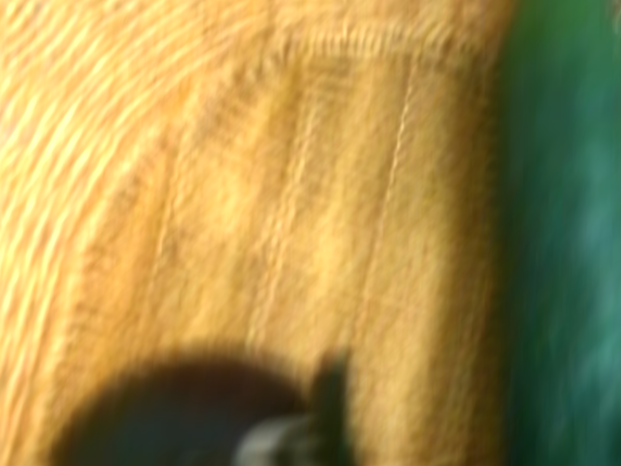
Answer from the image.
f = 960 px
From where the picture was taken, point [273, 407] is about 21.3 centimetres away.
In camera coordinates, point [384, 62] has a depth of 27.7 centimetres.
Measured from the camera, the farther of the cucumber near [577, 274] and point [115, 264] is point [115, 264].
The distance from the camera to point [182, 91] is 28.7 centimetres.
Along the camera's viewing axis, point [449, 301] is 26.7 centimetres out.
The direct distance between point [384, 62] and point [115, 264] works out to 9.8 centimetres.
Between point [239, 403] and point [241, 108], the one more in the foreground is point [239, 403].
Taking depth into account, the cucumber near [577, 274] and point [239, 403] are 8.5 centimetres apart.
